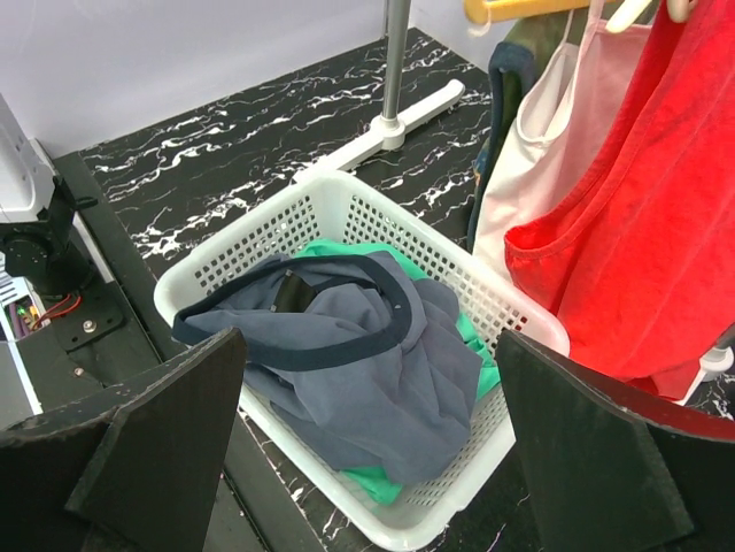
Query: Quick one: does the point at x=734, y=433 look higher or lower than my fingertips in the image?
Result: In the image, the point at x=734, y=433 appears lower than the fingertips.
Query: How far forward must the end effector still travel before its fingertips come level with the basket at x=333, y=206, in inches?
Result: 13.8 inches or so.
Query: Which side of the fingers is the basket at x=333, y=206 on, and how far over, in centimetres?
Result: Best guess: 4.5 centimetres to the left.
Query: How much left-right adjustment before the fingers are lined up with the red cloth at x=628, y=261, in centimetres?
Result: 20.9 centimetres to the right, roughly.
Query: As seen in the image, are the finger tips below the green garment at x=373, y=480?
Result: No.
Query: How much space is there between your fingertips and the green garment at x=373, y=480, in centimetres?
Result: Around 29.4 centimetres, I'd say.
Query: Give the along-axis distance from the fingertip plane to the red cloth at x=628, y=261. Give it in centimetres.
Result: Around 16.1 centimetres to go.
